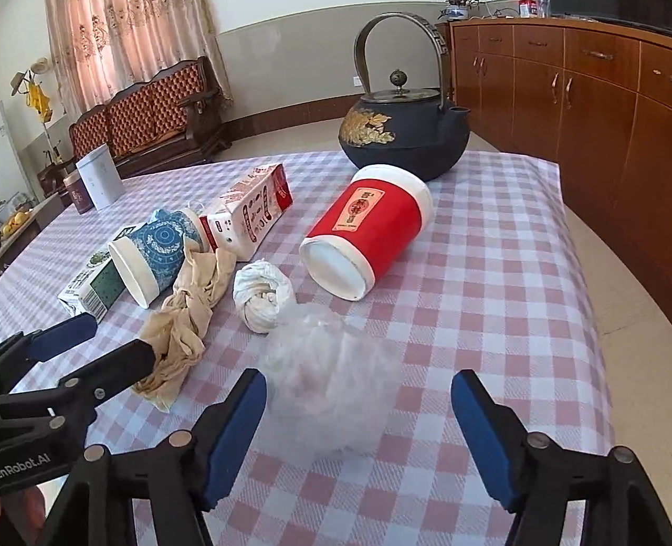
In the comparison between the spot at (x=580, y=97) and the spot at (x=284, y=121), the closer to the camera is the spot at (x=580, y=97).
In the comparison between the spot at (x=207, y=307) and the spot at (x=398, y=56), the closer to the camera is the spot at (x=207, y=307).
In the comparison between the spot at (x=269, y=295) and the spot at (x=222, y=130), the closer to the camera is the spot at (x=269, y=295).
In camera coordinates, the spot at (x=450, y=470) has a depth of 120 millimeters.
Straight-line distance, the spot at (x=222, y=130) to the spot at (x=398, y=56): 1535 millimeters.
